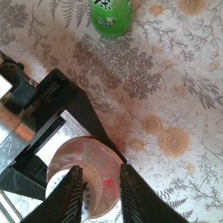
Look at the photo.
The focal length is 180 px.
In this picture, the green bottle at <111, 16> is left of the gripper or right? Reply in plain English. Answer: To bring the tool in line with the green bottle at <111, 16>, nudge it right.
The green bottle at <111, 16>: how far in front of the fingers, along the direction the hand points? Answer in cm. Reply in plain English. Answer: Counting only the direction the gripper points, the green bottle at <111, 16> is ahead of the jaw tips by 20.3 cm.
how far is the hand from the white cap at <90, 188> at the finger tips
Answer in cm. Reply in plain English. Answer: Measured from the fingertips, the white cap at <90, 188> is 1.0 cm away.
